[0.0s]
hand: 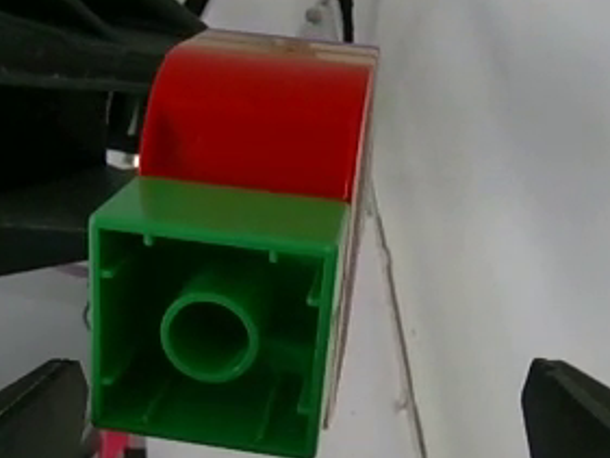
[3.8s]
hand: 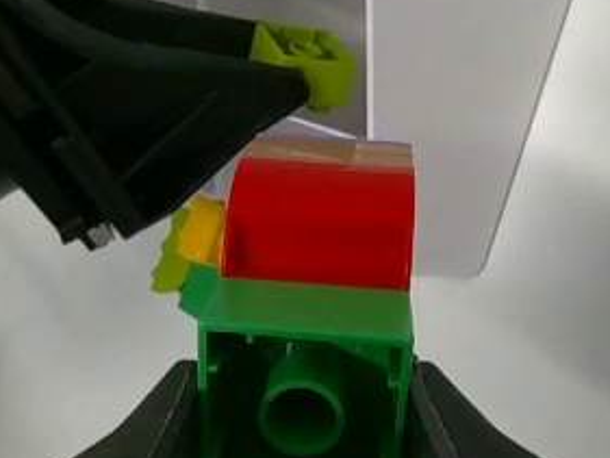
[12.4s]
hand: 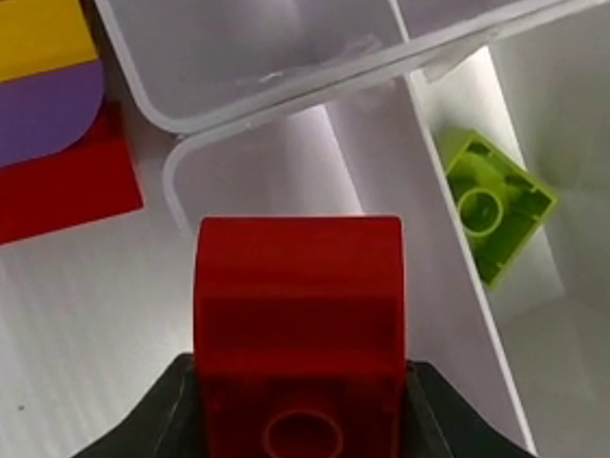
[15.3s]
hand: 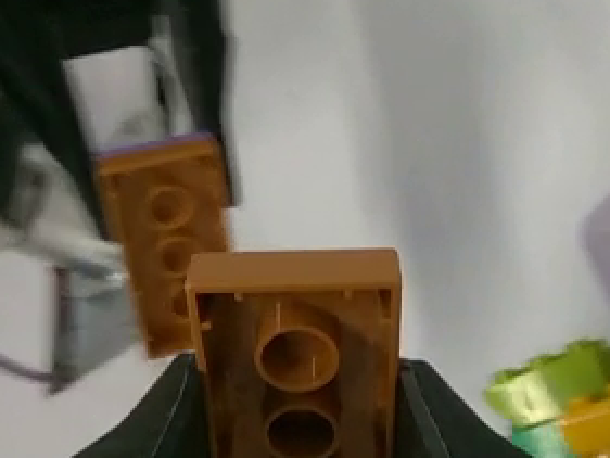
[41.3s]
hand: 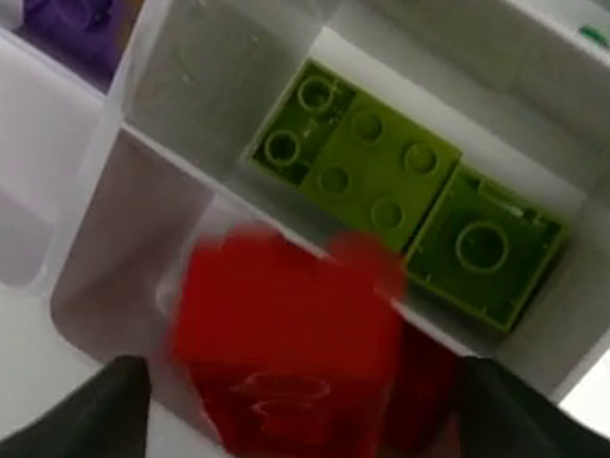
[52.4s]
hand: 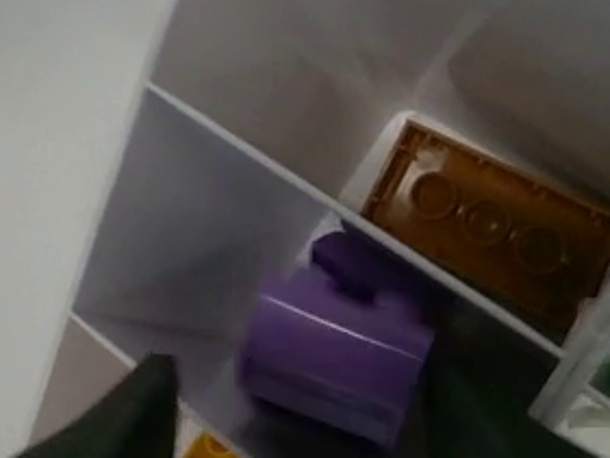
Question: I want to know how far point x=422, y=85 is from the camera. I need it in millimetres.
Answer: about 240 mm

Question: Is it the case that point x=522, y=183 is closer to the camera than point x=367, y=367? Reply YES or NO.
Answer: NO

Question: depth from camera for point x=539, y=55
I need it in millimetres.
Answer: about 161 mm

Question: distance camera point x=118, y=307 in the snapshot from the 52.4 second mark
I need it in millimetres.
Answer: about 196 mm

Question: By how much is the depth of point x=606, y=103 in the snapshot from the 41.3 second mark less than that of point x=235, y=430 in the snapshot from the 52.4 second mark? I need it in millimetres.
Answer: 31 mm

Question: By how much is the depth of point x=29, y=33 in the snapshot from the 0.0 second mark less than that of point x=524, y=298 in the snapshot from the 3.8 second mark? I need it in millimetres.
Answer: 160 mm

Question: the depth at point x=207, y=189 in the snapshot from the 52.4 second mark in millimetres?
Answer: about 199 mm

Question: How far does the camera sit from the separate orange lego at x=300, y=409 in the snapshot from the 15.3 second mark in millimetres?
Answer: about 137 mm

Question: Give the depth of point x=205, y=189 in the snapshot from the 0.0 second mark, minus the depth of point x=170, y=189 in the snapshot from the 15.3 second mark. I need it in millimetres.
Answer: -111 mm

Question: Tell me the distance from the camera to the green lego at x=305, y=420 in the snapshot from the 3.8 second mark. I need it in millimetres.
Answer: about 132 mm

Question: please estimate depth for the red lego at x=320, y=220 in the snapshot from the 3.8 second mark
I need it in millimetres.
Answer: about 144 mm

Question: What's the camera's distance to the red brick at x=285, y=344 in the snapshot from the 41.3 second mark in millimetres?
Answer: about 125 mm

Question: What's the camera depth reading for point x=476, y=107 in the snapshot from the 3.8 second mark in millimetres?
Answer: about 313 mm

